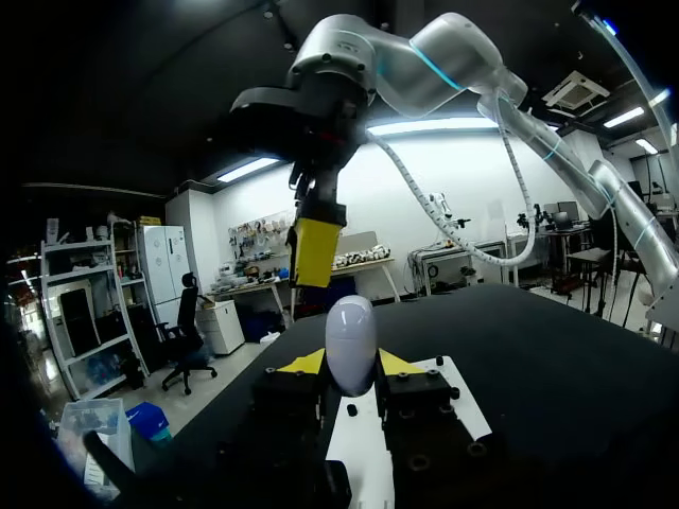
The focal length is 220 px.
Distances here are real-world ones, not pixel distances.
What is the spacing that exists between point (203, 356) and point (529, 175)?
5.38 m

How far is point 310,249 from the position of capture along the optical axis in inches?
4.99

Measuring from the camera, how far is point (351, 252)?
9.960ft

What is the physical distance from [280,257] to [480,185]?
3.19 m

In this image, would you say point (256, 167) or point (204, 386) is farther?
point (256, 167)

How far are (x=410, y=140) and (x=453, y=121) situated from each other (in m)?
0.76

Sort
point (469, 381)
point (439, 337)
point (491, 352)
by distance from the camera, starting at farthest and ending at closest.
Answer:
1. point (439, 337)
2. point (491, 352)
3. point (469, 381)

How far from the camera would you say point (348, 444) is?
0.17m

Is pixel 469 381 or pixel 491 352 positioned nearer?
pixel 469 381

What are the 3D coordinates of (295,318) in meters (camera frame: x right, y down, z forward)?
(-0.777, 0.678, 2.802)

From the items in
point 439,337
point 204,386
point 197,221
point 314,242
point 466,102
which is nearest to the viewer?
point 314,242

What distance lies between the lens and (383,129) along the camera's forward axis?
2.59m

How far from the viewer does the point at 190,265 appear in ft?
9.28

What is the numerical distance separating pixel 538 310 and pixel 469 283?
269.5 cm

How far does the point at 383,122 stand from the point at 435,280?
7.283 ft

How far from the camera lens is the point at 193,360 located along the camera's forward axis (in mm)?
1846

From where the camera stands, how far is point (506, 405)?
16.8 cm

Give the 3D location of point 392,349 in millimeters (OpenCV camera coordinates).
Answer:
(68, 153, 391)

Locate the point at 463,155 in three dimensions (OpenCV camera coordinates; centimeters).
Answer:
(163.6, -168.9, 280.5)

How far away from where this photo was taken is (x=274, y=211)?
323.4cm

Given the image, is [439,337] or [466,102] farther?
[466,102]

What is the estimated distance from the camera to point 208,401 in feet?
4.27

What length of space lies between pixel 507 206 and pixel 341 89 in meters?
3.58
